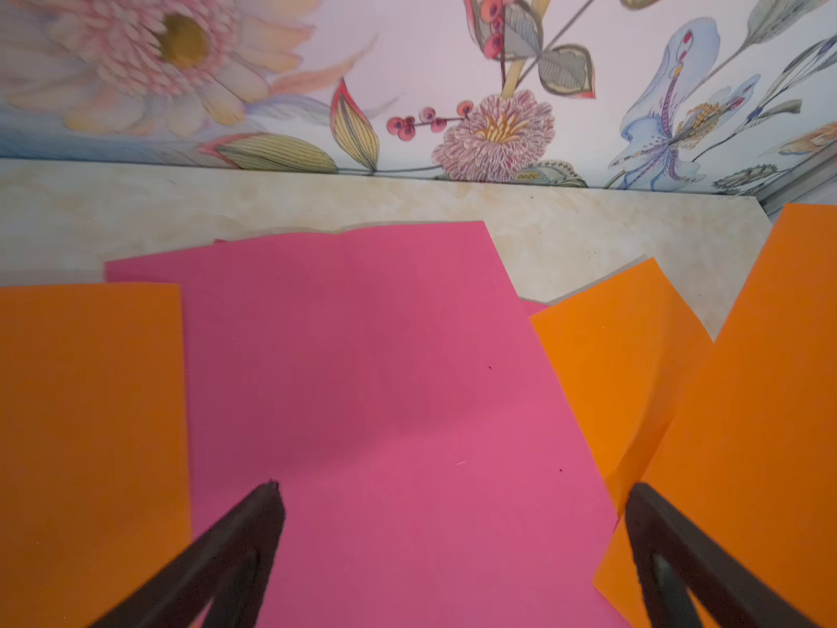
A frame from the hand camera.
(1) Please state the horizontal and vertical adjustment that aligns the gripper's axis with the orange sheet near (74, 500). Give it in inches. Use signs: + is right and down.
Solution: [-5, 1]
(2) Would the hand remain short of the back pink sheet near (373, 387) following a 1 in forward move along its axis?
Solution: yes
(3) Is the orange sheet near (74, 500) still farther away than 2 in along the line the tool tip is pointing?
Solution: no
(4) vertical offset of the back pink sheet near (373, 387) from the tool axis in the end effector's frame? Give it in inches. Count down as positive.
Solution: 1
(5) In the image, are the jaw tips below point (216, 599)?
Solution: no
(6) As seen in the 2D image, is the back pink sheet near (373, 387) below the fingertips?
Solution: no
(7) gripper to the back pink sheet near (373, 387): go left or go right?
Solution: left
